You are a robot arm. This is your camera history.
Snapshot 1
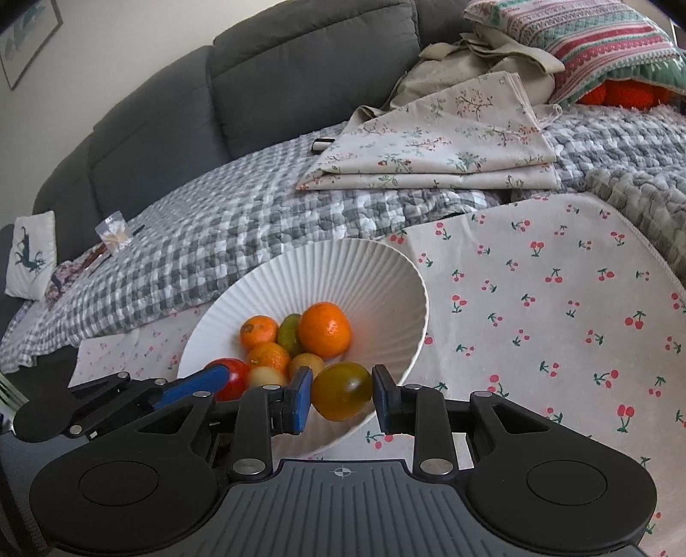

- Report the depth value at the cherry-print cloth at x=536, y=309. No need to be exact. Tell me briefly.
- 21cm or so.
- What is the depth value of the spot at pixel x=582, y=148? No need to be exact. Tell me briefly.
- Roughly 27cm from the viewpoint.
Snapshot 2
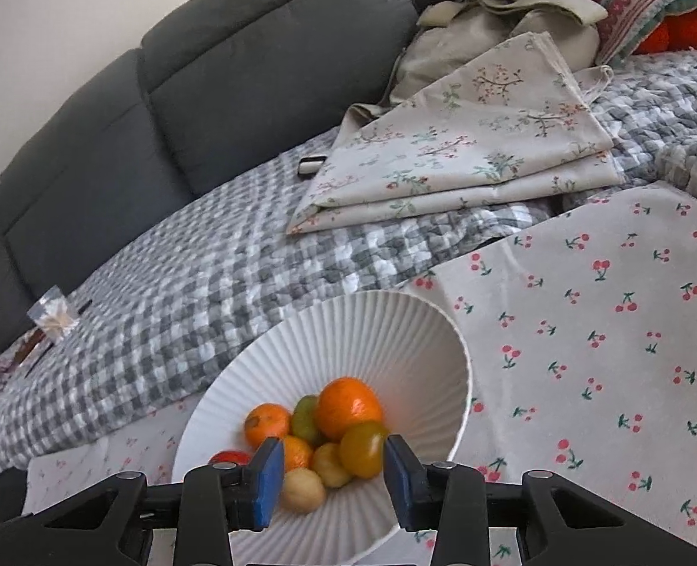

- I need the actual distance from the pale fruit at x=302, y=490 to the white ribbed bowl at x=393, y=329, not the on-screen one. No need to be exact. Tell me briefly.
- It's about 12cm.
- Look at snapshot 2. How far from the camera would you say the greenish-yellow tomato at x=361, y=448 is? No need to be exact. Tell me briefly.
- It's 22cm away.
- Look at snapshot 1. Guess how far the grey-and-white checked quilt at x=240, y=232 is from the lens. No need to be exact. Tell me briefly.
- Somewhere near 38cm.
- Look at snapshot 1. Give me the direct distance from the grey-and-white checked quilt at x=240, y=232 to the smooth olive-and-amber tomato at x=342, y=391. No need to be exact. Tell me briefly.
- Roughly 31cm.
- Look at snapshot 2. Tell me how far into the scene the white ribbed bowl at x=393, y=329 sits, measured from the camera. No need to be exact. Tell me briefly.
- Around 29cm.
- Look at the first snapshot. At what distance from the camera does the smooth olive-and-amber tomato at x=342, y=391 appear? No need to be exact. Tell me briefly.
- Roughly 13cm.
